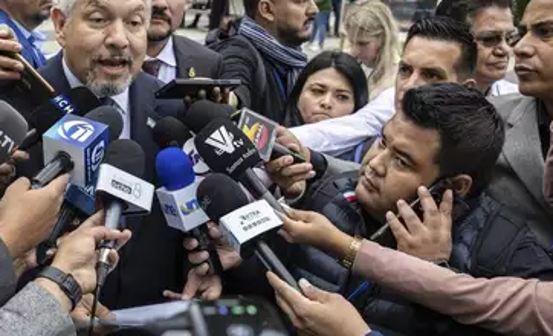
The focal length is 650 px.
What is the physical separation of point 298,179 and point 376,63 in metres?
2.08

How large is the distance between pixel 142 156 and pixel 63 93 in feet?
1.89

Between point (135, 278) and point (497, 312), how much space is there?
3.22ft

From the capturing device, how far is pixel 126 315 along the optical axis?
4.82 ft

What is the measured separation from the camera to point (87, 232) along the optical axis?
1380 mm

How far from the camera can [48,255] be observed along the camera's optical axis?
1463 millimetres

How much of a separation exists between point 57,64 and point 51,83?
7 centimetres

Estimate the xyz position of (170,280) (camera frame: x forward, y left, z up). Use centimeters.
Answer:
(195, 32, -34)

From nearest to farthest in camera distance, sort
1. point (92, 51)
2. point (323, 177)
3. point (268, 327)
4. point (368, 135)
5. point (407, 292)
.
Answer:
point (268, 327), point (407, 292), point (92, 51), point (323, 177), point (368, 135)

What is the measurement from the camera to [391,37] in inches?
159

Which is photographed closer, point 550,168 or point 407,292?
point 407,292

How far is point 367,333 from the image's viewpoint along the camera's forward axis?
1493 millimetres

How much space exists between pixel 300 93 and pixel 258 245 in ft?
6.08

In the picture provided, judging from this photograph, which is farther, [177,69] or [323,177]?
[177,69]

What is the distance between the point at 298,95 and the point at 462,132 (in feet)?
5.01

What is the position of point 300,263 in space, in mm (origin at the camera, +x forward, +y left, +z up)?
(2030, -71, -298)

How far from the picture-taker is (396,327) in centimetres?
173

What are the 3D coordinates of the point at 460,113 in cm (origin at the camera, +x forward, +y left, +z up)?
(188, -51, 15)

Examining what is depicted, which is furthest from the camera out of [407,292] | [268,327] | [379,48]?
[379,48]

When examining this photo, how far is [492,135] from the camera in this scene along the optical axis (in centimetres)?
193

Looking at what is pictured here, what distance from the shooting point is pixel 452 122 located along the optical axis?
1.87m

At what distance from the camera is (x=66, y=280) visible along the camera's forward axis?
1.24 m
